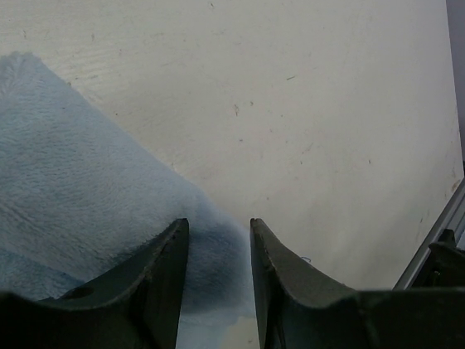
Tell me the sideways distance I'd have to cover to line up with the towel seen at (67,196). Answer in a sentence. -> The TCP must translate sideways to align with the towel seen at (67,196), by 6.2 cm to the left.
